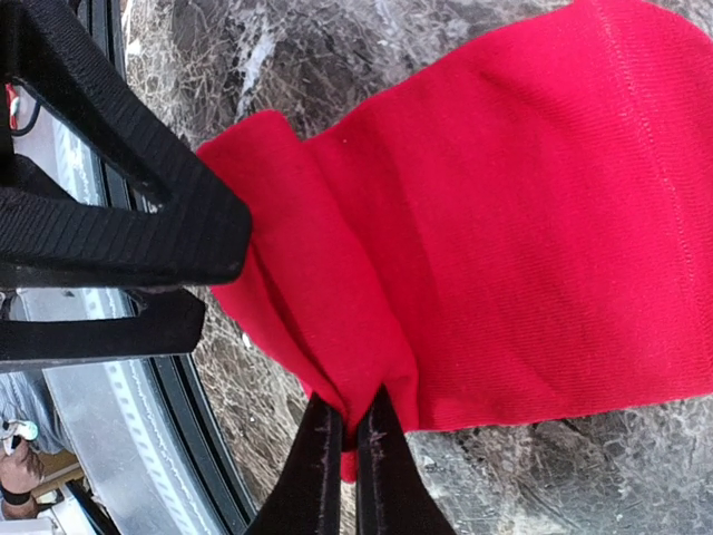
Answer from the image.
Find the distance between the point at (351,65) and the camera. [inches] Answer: The point at (351,65) is at a depth of 3.3 inches.
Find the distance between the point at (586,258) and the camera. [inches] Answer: The point at (586,258) is at a depth of 2.4 inches.
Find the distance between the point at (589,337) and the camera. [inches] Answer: The point at (589,337) is at a depth of 2.5 inches.
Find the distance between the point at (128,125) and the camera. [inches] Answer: The point at (128,125) is at a depth of 2.1 inches.
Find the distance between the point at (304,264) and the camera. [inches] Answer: The point at (304,264) is at a depth of 2.9 inches.
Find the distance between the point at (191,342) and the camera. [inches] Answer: The point at (191,342) is at a depth of 3.5 inches.
